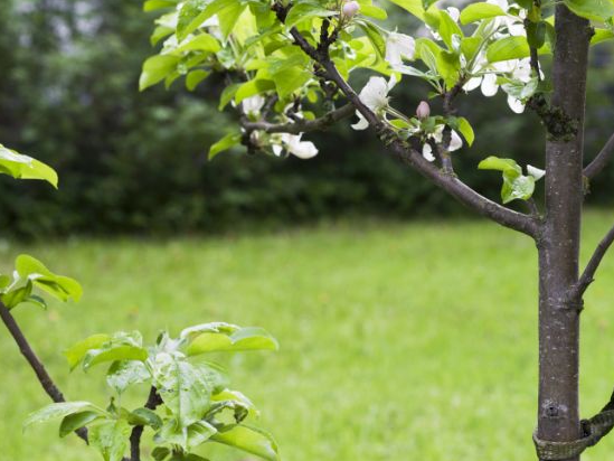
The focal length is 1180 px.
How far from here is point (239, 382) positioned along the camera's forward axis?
4.77m

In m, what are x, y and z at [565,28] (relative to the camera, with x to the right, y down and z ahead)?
(0.30, -0.23, 1.36)

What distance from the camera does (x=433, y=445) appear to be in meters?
3.87

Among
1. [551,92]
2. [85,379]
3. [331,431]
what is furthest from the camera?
[85,379]

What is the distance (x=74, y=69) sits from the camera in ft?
28.4

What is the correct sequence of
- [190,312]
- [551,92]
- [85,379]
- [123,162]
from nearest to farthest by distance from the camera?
[551,92]
[85,379]
[190,312]
[123,162]

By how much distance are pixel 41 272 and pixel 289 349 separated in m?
3.84

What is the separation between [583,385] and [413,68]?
3440 mm

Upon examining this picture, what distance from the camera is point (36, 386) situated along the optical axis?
187 inches

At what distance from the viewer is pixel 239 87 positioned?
161 centimetres

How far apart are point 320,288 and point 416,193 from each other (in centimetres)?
399

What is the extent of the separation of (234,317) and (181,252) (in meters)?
2.40

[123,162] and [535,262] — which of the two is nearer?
[535,262]

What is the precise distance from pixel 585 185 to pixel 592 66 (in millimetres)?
10126

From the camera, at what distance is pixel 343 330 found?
559cm

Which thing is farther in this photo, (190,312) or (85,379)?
(190,312)

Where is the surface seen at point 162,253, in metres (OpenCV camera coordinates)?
(-0.99, 0.16, 8.17)

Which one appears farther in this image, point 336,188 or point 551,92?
point 336,188

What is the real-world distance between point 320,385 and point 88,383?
962 millimetres

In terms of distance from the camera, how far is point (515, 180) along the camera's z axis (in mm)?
1398

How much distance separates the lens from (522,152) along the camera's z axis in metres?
10.6

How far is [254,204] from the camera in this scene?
9.83 m

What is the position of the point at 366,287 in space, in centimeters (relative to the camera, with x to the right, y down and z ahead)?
(34, 33, 679)
